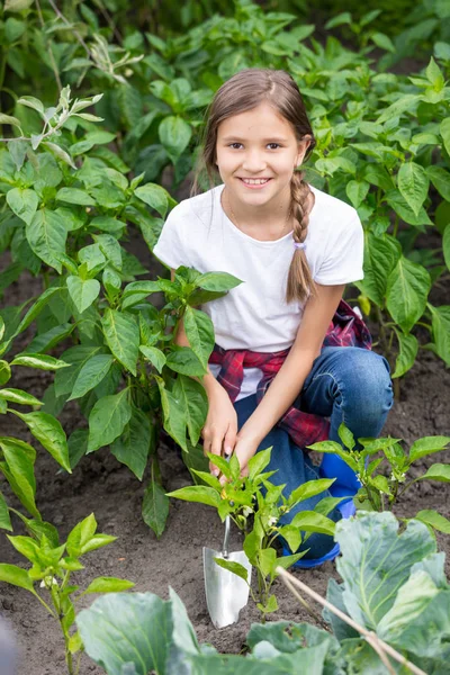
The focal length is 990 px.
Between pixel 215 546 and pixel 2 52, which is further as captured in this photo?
pixel 2 52

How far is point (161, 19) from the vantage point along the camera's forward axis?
189 inches

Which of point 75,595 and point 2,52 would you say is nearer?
point 75,595

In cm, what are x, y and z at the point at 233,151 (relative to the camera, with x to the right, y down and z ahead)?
(2, -44, 237)

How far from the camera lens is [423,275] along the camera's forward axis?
275 centimetres

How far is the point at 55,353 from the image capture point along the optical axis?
10.9ft

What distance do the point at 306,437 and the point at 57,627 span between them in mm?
822

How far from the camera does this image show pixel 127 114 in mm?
3410

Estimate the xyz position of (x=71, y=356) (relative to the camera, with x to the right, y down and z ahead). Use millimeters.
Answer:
(-379, 46, 2445)

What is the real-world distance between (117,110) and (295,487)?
160 centimetres

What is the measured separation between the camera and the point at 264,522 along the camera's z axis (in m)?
2.04

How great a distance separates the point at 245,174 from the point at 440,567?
1.07 meters

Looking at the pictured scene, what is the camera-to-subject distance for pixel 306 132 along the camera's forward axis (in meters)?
2.44

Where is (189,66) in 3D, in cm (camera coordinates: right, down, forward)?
(-13, -98, 360)

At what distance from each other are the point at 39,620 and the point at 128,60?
1.80 m

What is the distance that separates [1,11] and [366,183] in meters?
1.62

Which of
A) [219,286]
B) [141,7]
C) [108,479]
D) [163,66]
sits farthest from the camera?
[141,7]

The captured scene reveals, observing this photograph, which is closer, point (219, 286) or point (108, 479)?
point (219, 286)

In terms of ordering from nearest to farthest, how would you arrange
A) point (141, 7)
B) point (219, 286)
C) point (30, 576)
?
point (30, 576) < point (219, 286) < point (141, 7)

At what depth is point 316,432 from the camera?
2.67 m

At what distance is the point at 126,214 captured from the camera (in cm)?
265

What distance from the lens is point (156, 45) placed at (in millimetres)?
3609

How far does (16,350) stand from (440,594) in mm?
2110
